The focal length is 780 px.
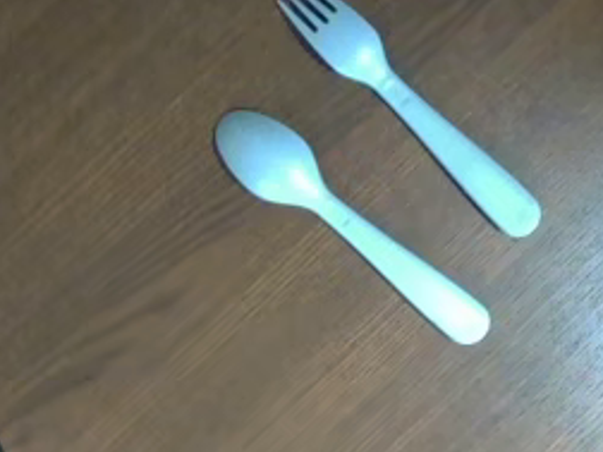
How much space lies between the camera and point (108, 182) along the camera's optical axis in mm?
366

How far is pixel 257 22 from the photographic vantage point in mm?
356

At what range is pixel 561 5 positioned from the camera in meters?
0.35

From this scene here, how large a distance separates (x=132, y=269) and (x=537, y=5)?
0.23 m

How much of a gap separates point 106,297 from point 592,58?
256 mm

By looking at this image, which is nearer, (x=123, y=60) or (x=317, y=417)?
(x=123, y=60)

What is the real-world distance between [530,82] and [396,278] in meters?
0.11

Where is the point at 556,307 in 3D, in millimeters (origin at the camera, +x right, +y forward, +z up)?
(127, 375, -40)

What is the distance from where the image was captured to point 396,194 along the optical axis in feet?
1.20

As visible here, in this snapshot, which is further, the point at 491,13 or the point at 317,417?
the point at 317,417

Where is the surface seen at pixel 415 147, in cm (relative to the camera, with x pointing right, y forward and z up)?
(5.4, 36.4, 3.8)

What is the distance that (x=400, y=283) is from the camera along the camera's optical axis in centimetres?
37.0

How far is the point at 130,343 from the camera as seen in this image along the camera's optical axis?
376 mm

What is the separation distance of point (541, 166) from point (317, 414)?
16.3 centimetres

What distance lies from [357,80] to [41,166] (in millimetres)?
148

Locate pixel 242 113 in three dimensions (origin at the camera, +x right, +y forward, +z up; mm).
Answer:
(-26, 360, 52)

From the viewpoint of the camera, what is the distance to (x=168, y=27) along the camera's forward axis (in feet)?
1.17

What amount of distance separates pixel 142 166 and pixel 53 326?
0.09m

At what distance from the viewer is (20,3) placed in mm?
355

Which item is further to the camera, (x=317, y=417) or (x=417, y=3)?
(x=317, y=417)

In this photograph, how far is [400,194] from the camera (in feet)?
1.20
